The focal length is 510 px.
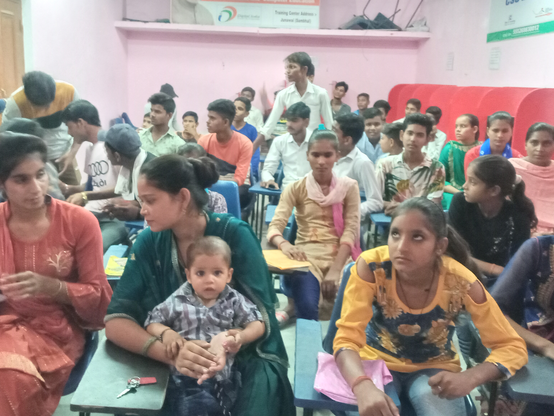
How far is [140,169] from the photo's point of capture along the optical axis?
1.61m

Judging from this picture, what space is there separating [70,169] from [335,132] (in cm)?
198

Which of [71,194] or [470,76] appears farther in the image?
[470,76]

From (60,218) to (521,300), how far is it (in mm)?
1652

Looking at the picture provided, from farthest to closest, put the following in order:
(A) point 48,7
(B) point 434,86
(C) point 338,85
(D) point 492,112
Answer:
(C) point 338,85
(B) point 434,86
(A) point 48,7
(D) point 492,112

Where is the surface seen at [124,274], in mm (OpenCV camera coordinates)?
(-493, 214, 1625)

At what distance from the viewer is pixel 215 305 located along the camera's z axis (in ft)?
5.15

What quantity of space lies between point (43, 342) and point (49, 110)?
2536mm

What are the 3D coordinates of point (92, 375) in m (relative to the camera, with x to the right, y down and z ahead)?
(-0.49, 0.45, 1.34)

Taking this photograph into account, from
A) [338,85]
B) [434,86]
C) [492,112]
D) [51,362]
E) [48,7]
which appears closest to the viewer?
[51,362]

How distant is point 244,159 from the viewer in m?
4.32

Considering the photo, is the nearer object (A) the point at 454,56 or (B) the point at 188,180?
(B) the point at 188,180

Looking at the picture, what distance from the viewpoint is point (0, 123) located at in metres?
4.78

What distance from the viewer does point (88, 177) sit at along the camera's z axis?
3304 millimetres

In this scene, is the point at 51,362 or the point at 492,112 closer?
the point at 51,362

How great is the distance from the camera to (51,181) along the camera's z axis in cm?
196

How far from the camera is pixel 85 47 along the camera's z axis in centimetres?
693

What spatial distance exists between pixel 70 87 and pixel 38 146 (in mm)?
2331

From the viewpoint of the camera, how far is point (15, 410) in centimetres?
146

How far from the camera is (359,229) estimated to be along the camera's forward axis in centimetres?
279

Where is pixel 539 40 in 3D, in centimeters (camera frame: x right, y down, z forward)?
(252, -160, 487)

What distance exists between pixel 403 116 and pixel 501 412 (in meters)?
6.55

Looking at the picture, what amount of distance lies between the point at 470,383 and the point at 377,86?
830 cm
